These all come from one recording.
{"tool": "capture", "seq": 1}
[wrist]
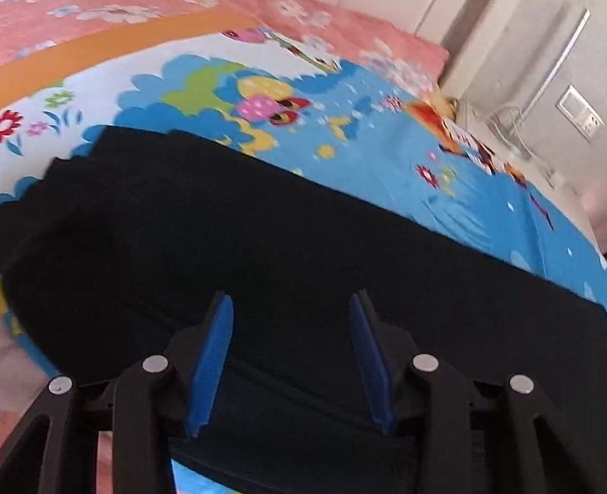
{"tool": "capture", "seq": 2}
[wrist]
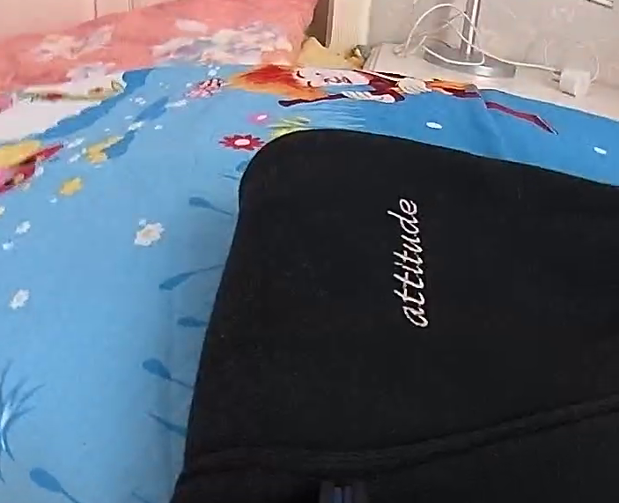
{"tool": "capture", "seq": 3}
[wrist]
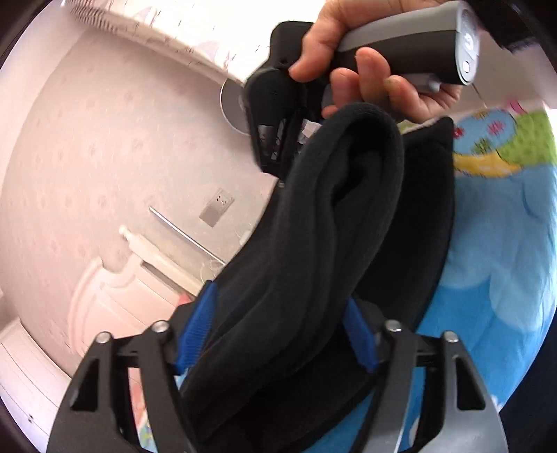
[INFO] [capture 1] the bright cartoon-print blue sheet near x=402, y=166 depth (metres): 0.36
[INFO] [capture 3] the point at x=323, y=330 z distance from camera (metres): 0.10
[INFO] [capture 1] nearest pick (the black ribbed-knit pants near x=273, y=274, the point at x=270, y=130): black ribbed-knit pants near x=273, y=274
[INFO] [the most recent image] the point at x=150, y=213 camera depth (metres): 0.96
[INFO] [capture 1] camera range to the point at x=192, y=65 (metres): 0.34
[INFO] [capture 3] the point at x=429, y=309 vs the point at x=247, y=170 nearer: point at x=429, y=309
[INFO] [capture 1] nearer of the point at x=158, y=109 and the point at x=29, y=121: point at x=29, y=121
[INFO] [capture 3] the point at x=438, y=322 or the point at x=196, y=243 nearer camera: point at x=438, y=322
